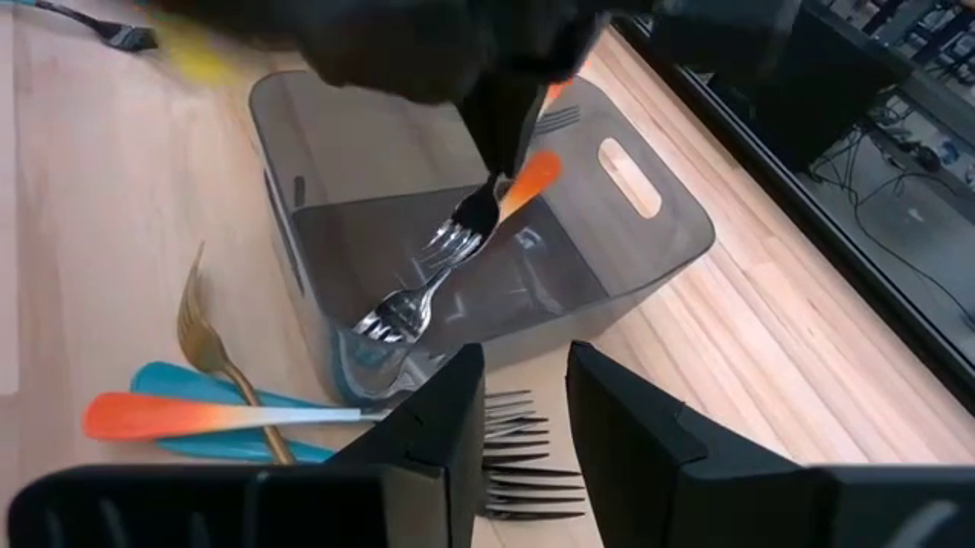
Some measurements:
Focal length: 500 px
The horizontal and vertical correction to target the orange utensil located at [198, 414] is twelve centimetres left and six centimetres down.
Seen from the wrist camera, the grey tray located at [640, 229] is offset from the fingertips by eight centimetres right.
The arm's lateral step to align the jaws with the gold fork located at [206, 328] is twelve centimetres left.
The camera sees the gold fork located at [206, 328] at a depth of twenty centimetres.
The approach-axis offset between the TCP and the grey tray located at [640, 229] is eighteen centimetres.
